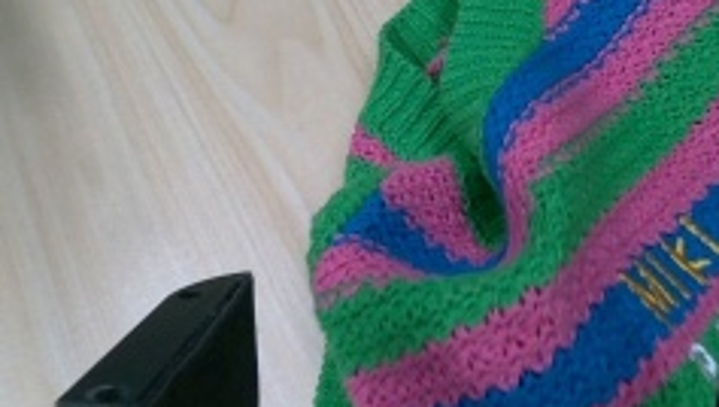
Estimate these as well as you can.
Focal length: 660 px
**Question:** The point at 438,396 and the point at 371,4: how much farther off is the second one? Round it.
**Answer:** 9 centimetres.

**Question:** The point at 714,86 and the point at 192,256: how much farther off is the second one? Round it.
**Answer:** 5 centimetres.

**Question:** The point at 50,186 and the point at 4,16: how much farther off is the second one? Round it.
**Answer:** 4 centimetres.

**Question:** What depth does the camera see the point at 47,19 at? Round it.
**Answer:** 26 centimetres.

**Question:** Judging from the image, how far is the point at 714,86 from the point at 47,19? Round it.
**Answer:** 23 centimetres.

